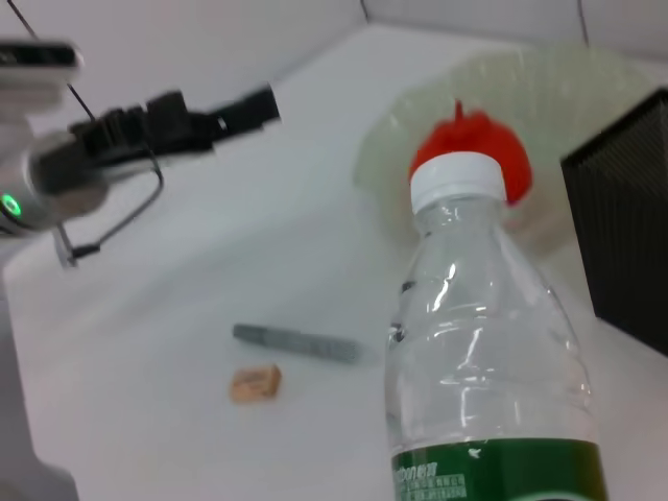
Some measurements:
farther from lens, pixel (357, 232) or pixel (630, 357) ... pixel (357, 232)
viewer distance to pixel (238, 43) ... 85 cm
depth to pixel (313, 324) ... 47 cm
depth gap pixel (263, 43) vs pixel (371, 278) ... 39 cm
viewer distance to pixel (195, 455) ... 42 cm
